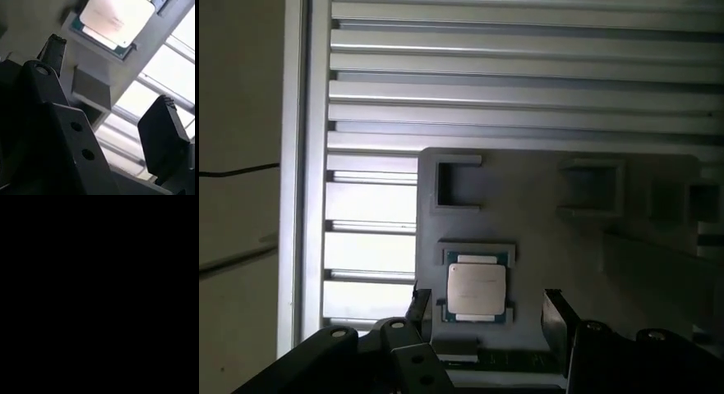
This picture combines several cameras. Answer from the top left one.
Range to the cpu at column 118, row 10? Round it. Write numbers in words. Answer: Twenty-one centimetres.
Guess how far the spot at pixel column 136, row 21 is from the lens. Round it. Write numbers in words. Answer: Twenty-one centimetres.
What's the depth to the spot at pixel column 53, row 54? Round it. Write numbers in words. Answer: Thirteen centimetres.
Tell me the distance from the viewpoint to the spot at pixel column 177, row 52. Round it. Write numbers in words. Answer: Twenty-five centimetres.
is the spot at pixel column 26, row 184 further away than 5.7 centimetres from cam
(Y/N) Answer: Y.
Is the spot at pixel column 115, row 24 less than 10 centimetres out from the lens? (Y/N) Answer: N.
If you measured straight from the spot at pixel column 136, row 21 to the spot at pixel column 177, row 52 with a ruler, what would you get? Round it. Write numbers in words. Answer: Six centimetres.
Tell me the distance from the viewpoint to the spot at pixel column 164, row 127. Round it. Write numbers in words. Answer: Fourteen centimetres.
